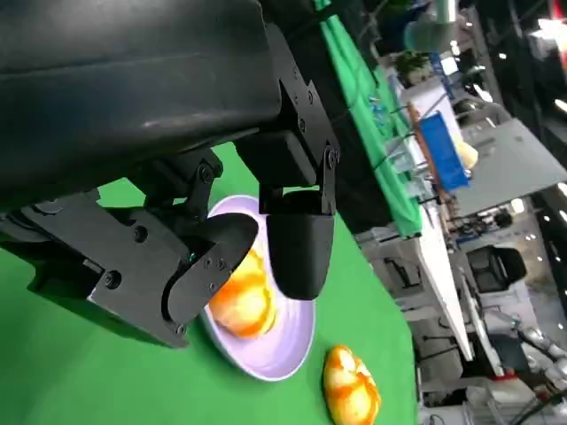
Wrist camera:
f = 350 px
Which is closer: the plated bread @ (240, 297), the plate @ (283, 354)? The plated bread
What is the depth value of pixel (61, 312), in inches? 8.4 in
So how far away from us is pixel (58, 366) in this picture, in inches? 7.9 in
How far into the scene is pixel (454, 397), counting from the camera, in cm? 241.9 cm
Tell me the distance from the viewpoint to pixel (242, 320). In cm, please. 30.7 cm
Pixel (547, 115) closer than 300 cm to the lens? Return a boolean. False
